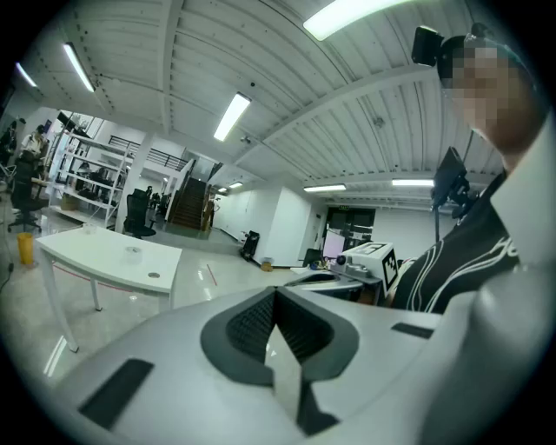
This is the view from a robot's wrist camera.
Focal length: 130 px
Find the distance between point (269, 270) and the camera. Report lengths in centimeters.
315.2 centimeters
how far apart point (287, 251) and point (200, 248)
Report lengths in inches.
93.0 inches
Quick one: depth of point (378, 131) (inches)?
51.8 inches
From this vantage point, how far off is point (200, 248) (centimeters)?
313.7 centimeters
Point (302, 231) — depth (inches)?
154.5 inches
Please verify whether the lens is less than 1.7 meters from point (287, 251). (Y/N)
N
